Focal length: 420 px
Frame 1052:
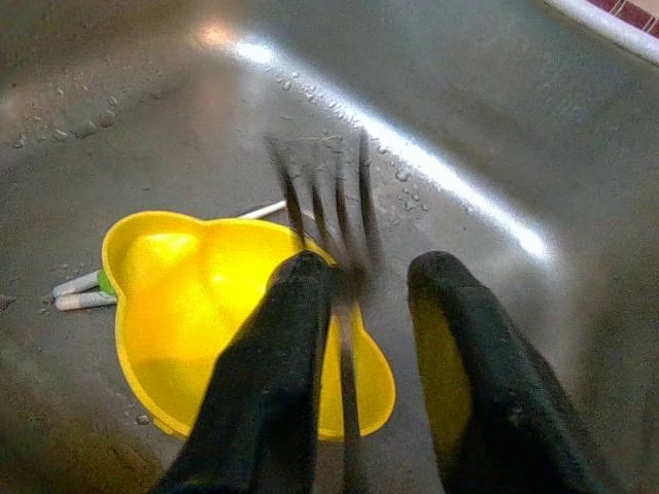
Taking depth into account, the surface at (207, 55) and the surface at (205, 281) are 7.5 inches apart.
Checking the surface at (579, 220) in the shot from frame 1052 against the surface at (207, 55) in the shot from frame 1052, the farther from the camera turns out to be the surface at (207, 55) in the shot from frame 1052.
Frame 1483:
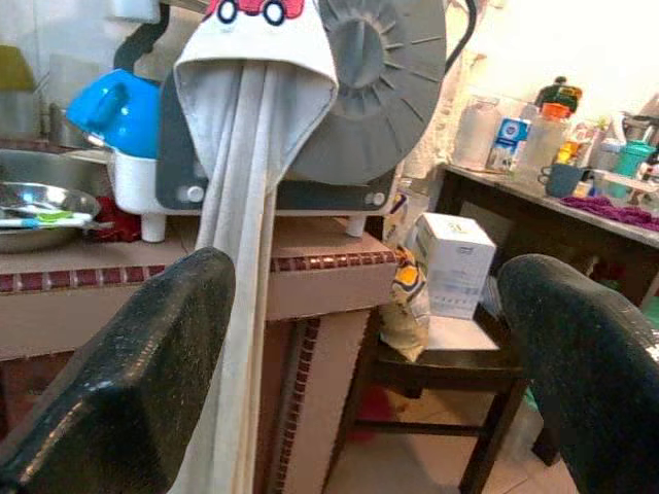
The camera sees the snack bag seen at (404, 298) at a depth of 32.5 inches.
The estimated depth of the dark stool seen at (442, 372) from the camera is 32.1 inches.
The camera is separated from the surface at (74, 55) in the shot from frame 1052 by 10.2 inches.
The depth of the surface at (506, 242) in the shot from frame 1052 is 11.8 inches.
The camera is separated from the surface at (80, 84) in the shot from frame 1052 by 10.4 inches.
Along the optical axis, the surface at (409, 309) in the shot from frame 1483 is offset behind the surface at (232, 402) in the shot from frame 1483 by 15.9 inches.
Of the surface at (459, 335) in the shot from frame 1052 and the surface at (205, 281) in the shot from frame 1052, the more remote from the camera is the surface at (205, 281) in the shot from frame 1052.
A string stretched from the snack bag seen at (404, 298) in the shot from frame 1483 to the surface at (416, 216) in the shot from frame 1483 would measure 9.3 inches.
